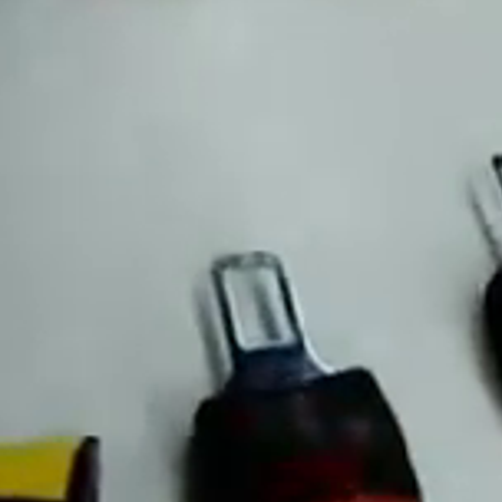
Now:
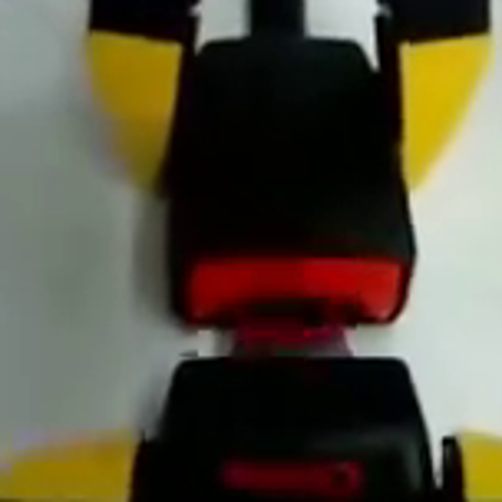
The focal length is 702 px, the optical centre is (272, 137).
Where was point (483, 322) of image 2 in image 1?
out of view
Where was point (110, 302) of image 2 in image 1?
out of view
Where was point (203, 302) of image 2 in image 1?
out of view
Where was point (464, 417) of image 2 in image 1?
[242, 0]
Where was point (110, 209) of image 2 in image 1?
out of view
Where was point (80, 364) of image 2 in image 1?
out of view
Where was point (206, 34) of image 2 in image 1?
out of view
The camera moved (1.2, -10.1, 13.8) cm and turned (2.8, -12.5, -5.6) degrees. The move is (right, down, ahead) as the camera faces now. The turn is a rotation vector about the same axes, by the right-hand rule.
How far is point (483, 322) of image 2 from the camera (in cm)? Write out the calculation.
Same point in image 1: out of view, so can't triangulate
Depth ≈ 15.6 cm
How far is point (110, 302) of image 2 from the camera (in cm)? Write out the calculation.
Same point in image 1: out of view, so can't triangulate
Depth ≈ 15.8 cm
